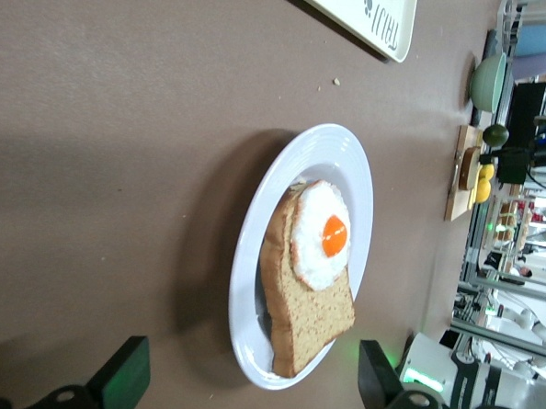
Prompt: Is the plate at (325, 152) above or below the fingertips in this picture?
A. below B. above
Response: B.

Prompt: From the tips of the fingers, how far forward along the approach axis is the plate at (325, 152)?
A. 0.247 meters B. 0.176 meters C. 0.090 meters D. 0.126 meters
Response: D.

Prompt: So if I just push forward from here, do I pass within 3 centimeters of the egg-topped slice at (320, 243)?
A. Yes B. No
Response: B.

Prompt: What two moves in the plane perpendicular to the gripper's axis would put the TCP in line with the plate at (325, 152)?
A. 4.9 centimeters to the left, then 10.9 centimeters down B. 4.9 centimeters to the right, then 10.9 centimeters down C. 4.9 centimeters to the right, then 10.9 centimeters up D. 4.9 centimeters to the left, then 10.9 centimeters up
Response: C.

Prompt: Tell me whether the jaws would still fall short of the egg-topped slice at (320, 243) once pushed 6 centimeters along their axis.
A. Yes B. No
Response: A.

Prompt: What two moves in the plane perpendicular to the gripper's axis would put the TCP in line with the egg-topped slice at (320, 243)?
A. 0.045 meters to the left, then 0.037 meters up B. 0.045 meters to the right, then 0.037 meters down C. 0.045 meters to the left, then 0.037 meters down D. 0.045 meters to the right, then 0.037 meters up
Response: D.

